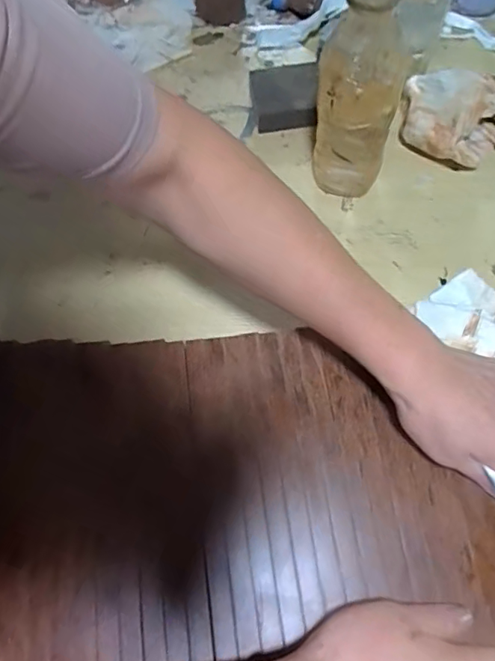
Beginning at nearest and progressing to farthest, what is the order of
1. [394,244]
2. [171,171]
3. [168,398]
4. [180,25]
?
[171,171]
[168,398]
[394,244]
[180,25]

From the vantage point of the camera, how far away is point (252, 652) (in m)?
0.321

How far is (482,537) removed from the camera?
34.6 cm

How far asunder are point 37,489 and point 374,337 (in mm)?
267

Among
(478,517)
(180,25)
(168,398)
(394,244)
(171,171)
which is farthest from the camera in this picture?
(180,25)

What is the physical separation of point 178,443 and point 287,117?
0.393 meters

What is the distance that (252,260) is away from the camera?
0.343m

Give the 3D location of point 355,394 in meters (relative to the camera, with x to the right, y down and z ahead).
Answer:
(0.085, 0.051, 0.393)

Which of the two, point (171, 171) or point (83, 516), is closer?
point (171, 171)

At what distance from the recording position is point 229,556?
0.351 m

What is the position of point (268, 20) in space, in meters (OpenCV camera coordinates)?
(0.028, -0.412, 0.706)

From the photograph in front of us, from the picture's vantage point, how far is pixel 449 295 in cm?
42.3

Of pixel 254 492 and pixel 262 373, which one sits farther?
pixel 262 373

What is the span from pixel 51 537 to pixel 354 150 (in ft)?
1.367

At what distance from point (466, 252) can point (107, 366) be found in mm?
365

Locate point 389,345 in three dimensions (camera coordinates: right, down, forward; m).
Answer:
(0.093, 0.010, 0.330)

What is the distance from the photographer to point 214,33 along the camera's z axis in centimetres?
68.6

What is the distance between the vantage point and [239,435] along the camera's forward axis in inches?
15.14

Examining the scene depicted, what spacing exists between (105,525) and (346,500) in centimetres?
17.7

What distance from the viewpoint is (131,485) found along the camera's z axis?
0.372 metres

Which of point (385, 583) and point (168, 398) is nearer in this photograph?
point (385, 583)

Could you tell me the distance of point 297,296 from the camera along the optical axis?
344mm

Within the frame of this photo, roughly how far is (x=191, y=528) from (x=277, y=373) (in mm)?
135
